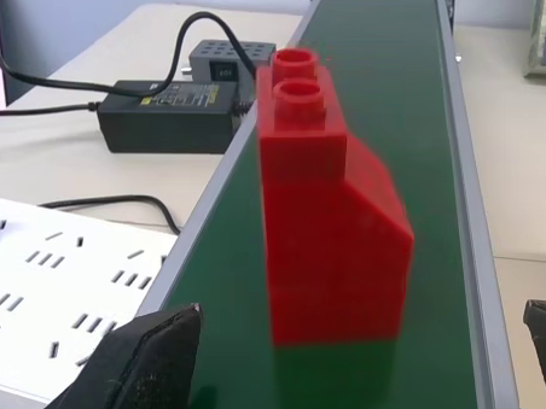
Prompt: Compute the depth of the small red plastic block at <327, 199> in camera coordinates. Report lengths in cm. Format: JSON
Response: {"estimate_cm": 9.6}

